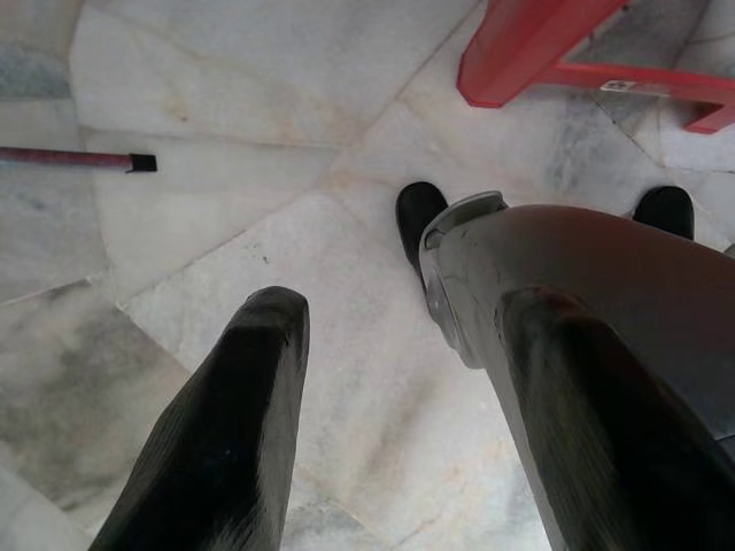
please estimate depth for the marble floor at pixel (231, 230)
About 24.3 inches.
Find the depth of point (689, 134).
I'd say 23.4 inches.
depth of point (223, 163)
23.8 inches.
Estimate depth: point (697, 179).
Its depth is about 23.7 inches.
